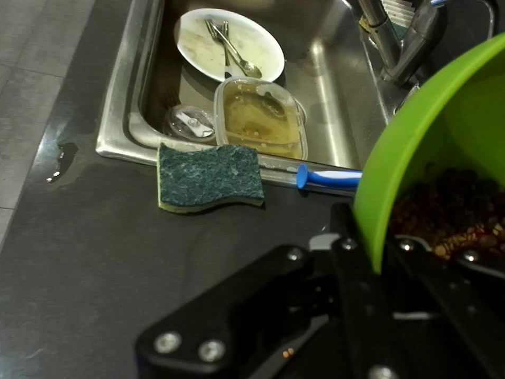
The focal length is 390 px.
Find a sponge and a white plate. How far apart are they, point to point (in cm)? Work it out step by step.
Sponge: at (209, 178), depth ≈ 40.0 cm
White plate: at (258, 46), depth ≈ 78.2 cm
Gap across the image ≈ 27.9 cm
Depth gap = 78.2 - 40.0 = 38.2 cm
Total distance = √(gap across the image² + depth gap²) = √(27.9² + 38.2²) = 47.3 cm
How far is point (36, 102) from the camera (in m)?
1.383
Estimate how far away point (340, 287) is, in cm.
9.8
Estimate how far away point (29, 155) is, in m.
1.263
